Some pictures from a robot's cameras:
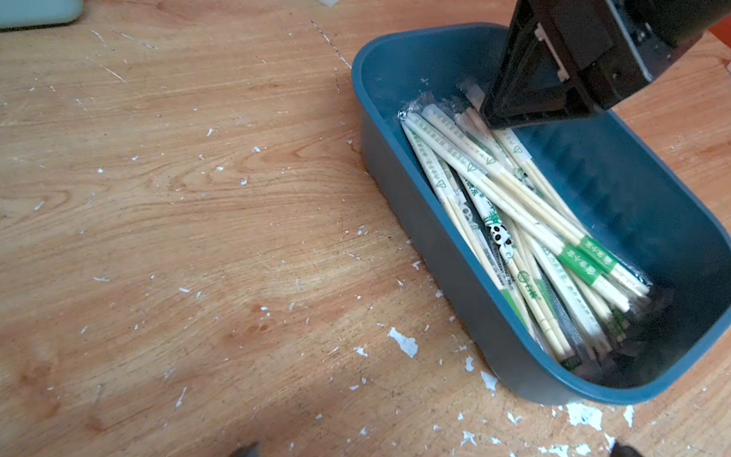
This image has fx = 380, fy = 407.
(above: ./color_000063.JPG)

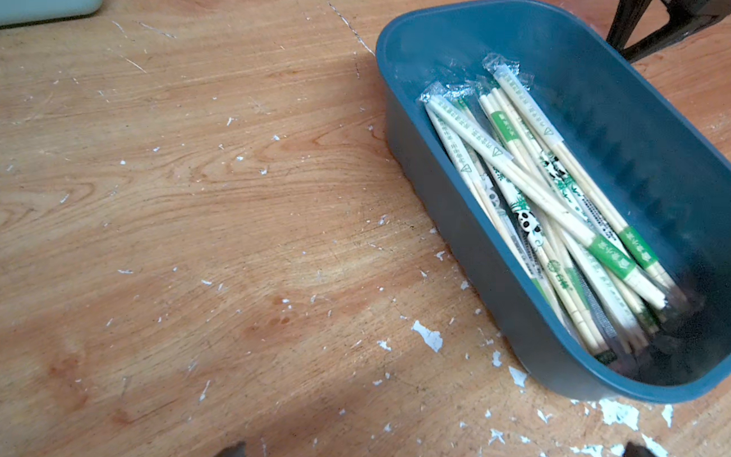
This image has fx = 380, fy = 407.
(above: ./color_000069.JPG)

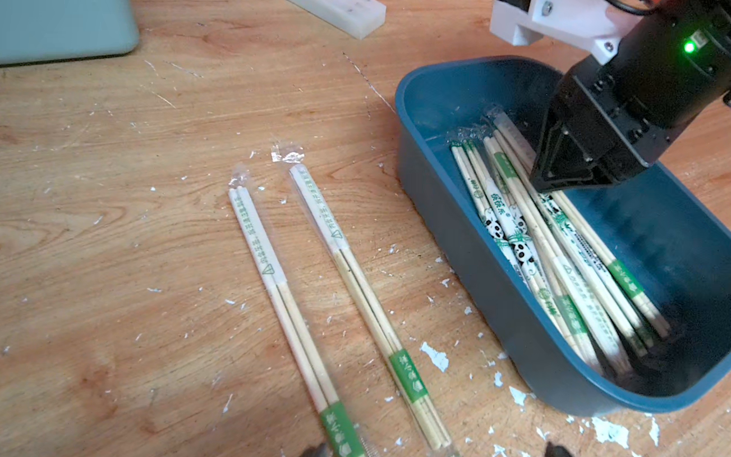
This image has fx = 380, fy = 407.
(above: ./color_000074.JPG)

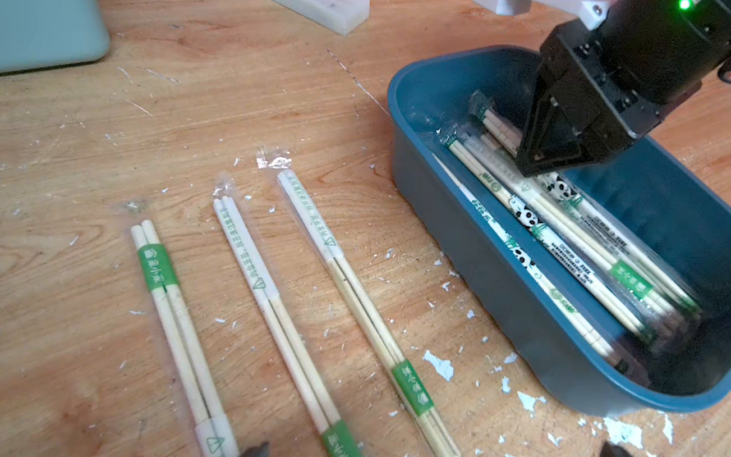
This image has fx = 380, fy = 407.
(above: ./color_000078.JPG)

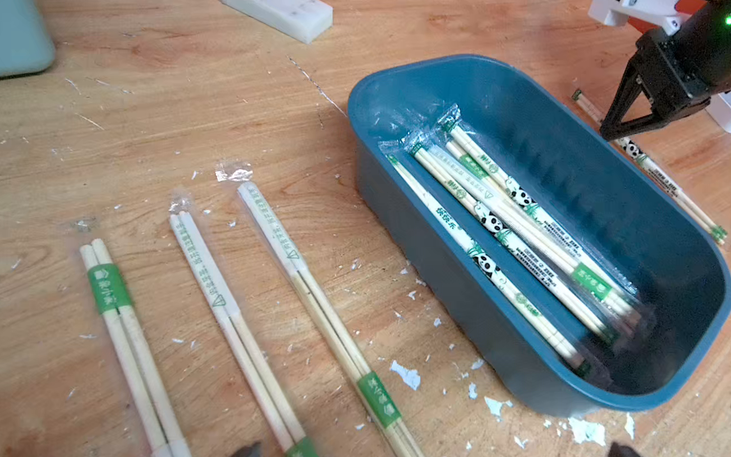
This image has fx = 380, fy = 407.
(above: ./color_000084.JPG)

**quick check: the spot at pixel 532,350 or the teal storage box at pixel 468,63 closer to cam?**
spot at pixel 532,350

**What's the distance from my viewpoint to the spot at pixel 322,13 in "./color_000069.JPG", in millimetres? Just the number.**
347

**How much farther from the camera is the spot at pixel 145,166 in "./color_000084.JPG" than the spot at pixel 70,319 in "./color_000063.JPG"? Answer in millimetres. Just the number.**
70

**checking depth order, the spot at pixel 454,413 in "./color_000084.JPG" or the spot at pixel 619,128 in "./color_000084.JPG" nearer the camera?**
spot at pixel 454,413 in "./color_000084.JPG"

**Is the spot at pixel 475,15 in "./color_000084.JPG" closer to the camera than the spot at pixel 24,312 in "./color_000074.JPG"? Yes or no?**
No

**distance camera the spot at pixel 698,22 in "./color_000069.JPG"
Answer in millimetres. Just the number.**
235

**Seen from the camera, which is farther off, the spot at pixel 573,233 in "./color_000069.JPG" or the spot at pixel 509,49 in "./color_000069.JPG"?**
spot at pixel 509,49 in "./color_000069.JPG"

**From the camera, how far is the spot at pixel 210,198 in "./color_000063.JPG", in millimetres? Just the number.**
253

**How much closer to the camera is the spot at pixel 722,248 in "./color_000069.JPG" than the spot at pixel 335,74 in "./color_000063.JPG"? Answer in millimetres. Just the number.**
127

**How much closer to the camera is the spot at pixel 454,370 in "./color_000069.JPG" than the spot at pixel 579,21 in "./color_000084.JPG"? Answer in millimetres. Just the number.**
349

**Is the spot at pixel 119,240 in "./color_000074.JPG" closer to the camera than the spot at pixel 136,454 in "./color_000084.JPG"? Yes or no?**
No

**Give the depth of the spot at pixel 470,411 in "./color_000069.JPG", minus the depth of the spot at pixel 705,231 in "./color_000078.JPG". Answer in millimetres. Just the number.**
-38

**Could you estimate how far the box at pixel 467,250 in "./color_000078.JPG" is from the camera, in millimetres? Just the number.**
215

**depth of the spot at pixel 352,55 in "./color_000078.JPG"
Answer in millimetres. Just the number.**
373

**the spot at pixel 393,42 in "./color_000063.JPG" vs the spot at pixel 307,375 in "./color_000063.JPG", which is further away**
spot at pixel 393,42 in "./color_000063.JPG"

